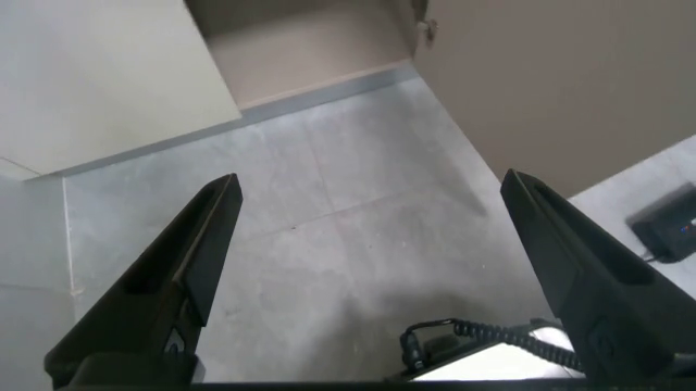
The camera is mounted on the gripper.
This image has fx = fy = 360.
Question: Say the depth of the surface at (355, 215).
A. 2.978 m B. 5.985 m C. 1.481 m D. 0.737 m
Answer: D

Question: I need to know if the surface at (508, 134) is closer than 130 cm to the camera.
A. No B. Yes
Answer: B

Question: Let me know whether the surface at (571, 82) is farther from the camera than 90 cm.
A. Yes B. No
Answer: B

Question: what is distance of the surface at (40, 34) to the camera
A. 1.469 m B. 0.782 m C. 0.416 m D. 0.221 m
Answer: C

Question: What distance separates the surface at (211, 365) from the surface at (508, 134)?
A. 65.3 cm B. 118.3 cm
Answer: A

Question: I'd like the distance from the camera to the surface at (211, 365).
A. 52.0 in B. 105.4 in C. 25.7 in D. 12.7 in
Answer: C

